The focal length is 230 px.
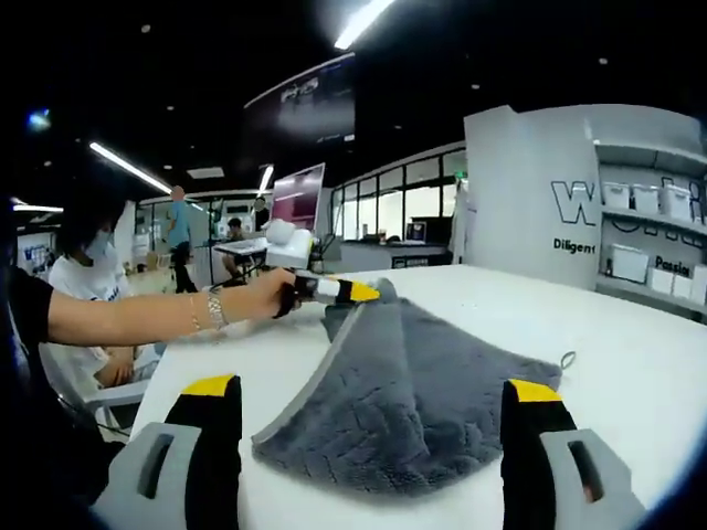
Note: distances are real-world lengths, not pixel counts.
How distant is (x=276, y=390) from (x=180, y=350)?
187mm

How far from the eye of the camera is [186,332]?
0.268 m

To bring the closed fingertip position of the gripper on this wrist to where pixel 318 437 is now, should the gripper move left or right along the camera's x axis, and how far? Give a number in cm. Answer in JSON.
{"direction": "left", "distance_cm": 4.9}

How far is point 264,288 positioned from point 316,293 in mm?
84

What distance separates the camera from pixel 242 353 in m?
0.276

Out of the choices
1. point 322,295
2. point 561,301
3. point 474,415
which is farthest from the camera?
point 561,301

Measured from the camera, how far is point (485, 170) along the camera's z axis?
241.3cm

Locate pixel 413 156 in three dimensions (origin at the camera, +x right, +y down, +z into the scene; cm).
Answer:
(93.9, -243.8, 426.5)

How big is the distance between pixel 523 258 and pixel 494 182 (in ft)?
3.184

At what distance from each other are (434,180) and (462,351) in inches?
170.20

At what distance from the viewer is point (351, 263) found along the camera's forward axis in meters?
3.118

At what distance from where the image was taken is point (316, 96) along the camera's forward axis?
0.584 meters

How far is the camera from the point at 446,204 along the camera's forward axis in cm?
386.0

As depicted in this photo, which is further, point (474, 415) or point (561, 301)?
point (561, 301)

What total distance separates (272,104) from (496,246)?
2660mm

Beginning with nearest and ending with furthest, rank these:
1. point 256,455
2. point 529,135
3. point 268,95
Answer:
point 256,455 < point 268,95 < point 529,135

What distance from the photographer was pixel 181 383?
18.5 centimetres

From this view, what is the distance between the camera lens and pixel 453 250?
260.6cm

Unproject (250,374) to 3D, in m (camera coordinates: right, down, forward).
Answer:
(-0.138, 0.116, 0.233)

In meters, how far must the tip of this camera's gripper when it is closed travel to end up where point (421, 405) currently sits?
0.099

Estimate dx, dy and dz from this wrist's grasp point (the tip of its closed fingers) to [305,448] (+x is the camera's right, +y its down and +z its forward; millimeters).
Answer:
(-57, 73, 7)

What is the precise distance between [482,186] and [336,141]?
2.521m

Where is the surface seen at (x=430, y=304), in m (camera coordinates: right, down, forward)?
(0.144, 0.065, 0.521)

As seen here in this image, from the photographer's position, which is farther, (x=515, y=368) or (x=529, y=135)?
(x=529, y=135)

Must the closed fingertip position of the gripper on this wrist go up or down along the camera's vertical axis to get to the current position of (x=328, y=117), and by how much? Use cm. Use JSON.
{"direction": "up", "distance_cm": 53.4}

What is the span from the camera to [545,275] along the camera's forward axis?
2.055 m

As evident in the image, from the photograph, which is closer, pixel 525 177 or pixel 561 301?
pixel 561 301
